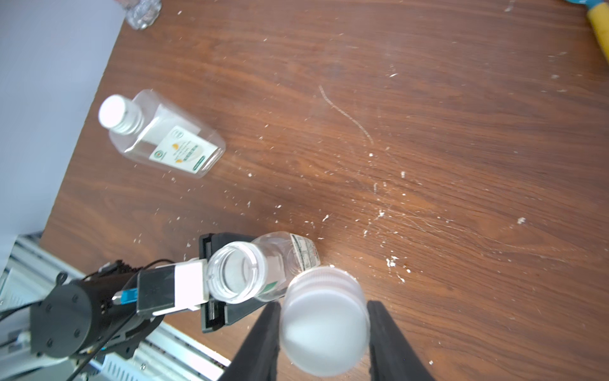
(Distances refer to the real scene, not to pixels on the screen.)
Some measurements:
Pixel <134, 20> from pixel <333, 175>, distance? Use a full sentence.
Taking depth into account, pixel <134, 20> and pixel <333, 175> are 576 millimeters apart.
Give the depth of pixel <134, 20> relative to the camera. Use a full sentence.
The range from the camera to pixel <134, 20> is 487 millimeters.
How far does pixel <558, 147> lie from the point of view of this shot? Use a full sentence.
In camera coordinates, pixel <558, 147> has a depth of 305 millimeters.
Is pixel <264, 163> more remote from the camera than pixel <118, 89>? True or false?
false
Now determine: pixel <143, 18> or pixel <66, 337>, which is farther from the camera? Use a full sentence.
Between pixel <143, 18> and pixel <66, 337>, the greater distance from the camera belongs to pixel <143, 18>.
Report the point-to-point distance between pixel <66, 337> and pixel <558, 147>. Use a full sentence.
Measured in 3D, the distance from pixel <66, 337> to pixel <558, 147> is 615 millimeters.
